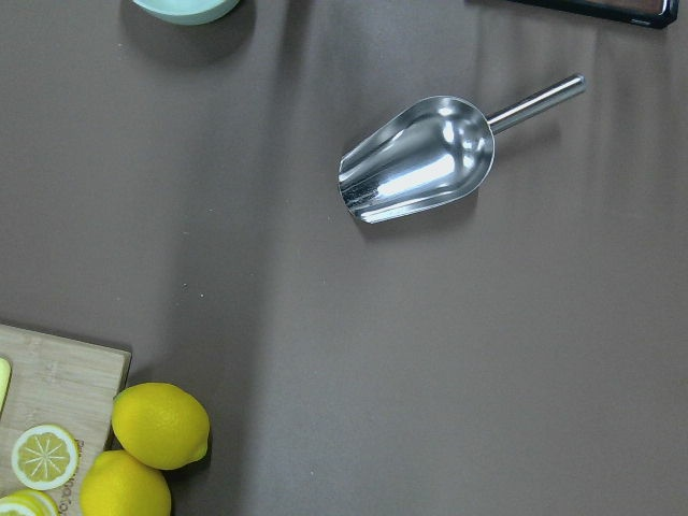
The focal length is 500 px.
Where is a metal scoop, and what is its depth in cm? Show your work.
Location: (431, 155)
Opposite edges: (435, 96), (487, 174)
Size in the image = sqrt((487 - 435)^2 + (174 - 96)^2) = 94 px
Physical size: about 8.7 cm
Distance = focal length * physical size / size in the image = 500 * 8.7 / 94 = 46.3 cm
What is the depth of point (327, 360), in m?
0.482
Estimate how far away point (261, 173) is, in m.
0.492
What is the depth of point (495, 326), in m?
0.489
